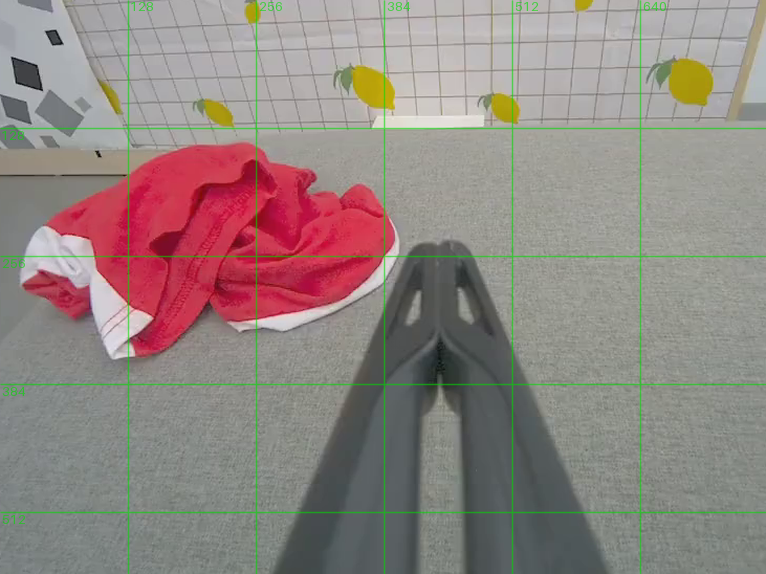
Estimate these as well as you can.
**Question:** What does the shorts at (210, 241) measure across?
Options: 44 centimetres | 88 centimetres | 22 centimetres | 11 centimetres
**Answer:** 11 centimetres

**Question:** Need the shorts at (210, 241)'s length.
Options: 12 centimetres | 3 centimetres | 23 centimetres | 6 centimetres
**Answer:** 23 centimetres

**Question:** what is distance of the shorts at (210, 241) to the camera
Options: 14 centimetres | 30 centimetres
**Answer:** 30 centimetres

